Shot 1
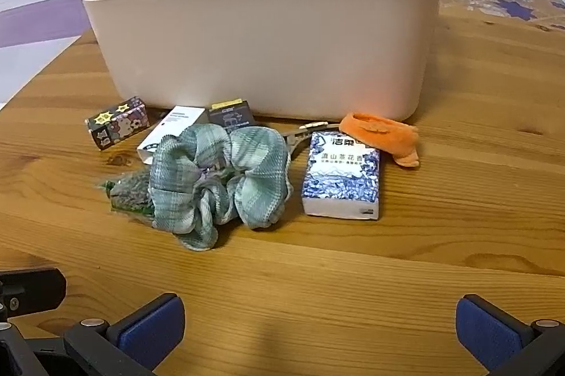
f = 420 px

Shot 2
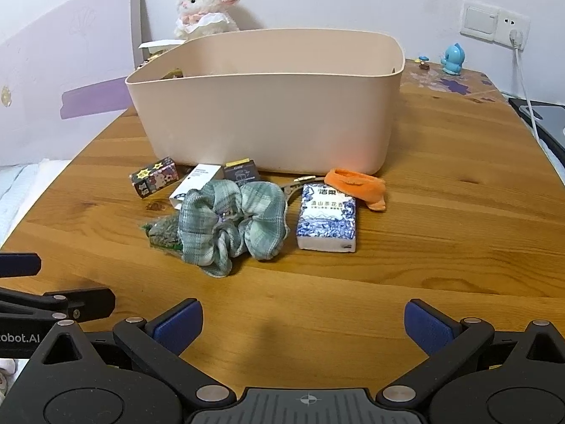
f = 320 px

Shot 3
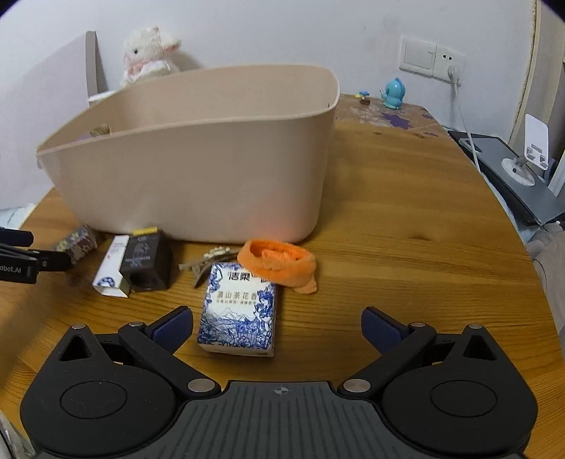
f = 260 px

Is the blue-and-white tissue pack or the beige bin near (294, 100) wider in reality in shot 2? the beige bin
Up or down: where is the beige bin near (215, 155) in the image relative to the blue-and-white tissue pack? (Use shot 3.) up
